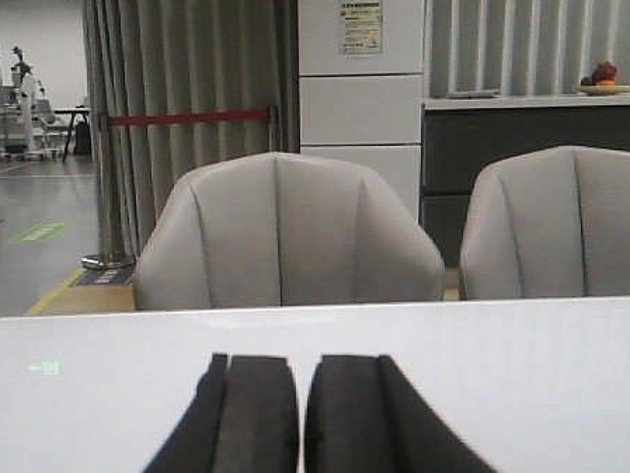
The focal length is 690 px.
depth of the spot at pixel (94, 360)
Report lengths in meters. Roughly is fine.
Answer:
about 0.72 m
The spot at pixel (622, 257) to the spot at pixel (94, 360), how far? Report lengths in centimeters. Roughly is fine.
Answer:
about 91 cm
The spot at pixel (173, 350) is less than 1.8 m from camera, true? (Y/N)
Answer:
Y
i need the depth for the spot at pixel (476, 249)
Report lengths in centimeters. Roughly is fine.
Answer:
about 112 cm
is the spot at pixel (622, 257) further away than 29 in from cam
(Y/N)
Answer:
Y
